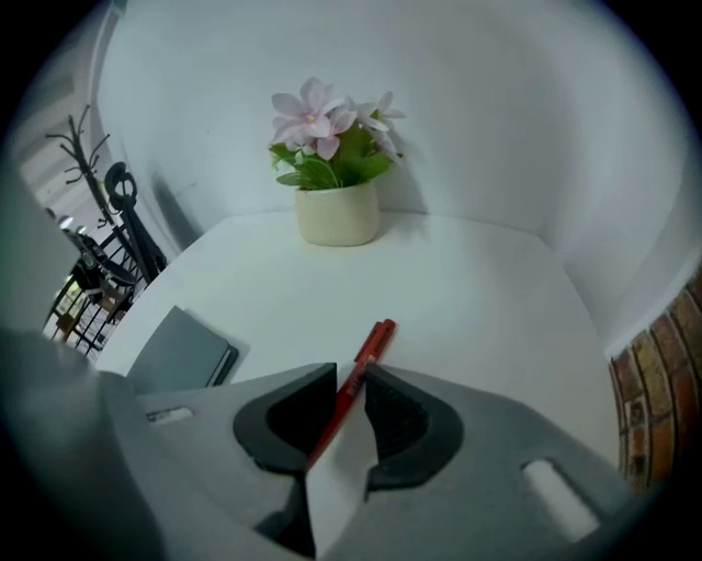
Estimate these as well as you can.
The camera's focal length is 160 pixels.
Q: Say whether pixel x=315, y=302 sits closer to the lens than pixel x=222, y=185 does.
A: yes
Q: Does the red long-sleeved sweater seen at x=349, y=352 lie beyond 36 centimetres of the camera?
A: no red long-sleeved sweater in this image
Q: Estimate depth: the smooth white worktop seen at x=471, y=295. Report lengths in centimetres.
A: 15.6 centimetres
